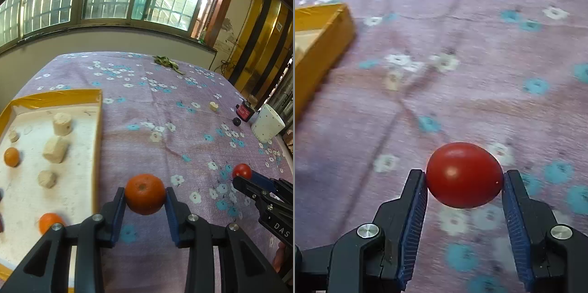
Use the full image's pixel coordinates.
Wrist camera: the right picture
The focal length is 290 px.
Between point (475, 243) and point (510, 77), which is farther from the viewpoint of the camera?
point (510, 77)

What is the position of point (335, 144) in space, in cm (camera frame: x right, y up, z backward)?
(-9.0, 0.0, -23.1)

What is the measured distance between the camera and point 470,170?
11.0 centimetres

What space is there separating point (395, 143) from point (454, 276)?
4.27 inches

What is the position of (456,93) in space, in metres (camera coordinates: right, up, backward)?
(0.012, 0.044, -0.233)

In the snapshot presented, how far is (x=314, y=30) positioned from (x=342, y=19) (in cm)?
8.1

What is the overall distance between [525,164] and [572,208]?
4.4cm

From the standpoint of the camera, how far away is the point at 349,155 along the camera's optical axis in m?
0.221

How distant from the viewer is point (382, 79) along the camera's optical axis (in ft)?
0.842

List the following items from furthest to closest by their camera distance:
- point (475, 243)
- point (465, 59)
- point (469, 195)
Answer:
point (465, 59), point (475, 243), point (469, 195)

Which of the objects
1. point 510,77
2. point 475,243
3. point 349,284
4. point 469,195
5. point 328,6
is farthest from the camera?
point 328,6

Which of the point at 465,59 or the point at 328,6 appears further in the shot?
the point at 328,6

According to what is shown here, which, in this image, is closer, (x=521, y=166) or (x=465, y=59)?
(x=521, y=166)

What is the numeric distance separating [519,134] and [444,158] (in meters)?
0.102

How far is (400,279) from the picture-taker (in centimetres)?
6.7

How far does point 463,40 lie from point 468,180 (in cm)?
20.0

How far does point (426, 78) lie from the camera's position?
247mm

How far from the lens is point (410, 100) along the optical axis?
9.36 inches

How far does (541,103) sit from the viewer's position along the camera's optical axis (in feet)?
0.690

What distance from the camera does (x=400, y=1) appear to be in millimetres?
350

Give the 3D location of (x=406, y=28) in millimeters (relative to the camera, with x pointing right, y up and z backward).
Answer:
(-41, 132, -302)

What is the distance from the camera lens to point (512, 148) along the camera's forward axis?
0.196 m

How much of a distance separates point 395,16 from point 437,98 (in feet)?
0.531
